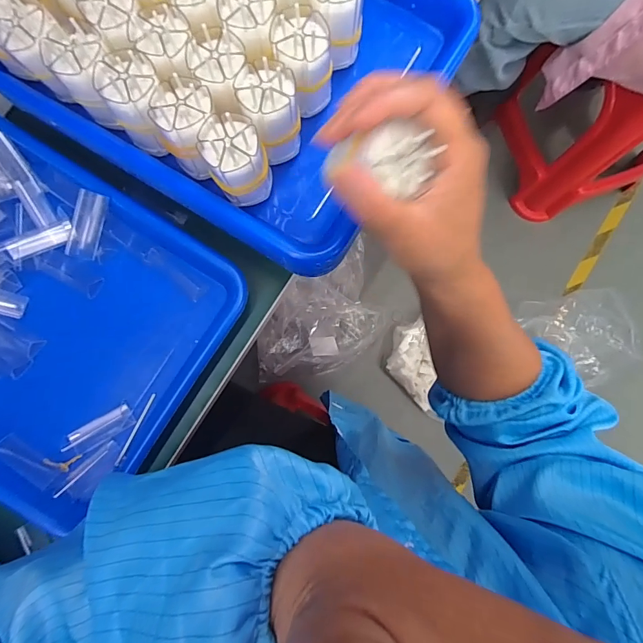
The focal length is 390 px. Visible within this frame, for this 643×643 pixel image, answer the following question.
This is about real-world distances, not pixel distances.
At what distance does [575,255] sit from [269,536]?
4.021ft

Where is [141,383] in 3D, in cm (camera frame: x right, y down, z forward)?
(-15.1, 5.2, 33.1)

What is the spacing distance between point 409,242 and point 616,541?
20.0 cm

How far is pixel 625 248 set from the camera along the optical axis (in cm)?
125.7

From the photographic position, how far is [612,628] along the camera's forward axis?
0.583ft

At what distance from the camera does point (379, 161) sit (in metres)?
0.19

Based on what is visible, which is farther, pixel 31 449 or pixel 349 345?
pixel 349 345

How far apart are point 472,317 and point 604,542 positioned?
0.14 metres

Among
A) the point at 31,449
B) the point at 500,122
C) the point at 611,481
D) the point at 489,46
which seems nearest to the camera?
the point at 611,481

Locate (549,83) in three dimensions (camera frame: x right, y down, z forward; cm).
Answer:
(42.5, -44.3, 73.4)

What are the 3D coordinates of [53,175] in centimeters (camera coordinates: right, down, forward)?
(-22.6, -12.4, 33.4)

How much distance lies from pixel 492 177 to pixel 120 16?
1.04m

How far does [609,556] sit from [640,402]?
132.9 centimetres

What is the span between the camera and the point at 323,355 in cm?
90.7

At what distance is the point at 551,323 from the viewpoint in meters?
0.81

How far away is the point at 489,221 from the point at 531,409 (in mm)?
906

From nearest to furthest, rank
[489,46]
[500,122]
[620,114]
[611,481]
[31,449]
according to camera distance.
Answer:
[611,481], [31,449], [489,46], [620,114], [500,122]

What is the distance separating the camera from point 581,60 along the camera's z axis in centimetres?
66.7

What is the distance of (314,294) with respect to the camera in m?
0.97

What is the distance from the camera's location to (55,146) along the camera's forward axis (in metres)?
0.33

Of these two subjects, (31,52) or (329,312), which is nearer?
(31,52)

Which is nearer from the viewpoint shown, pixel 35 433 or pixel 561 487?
pixel 561 487

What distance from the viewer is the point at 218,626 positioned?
0.11 m
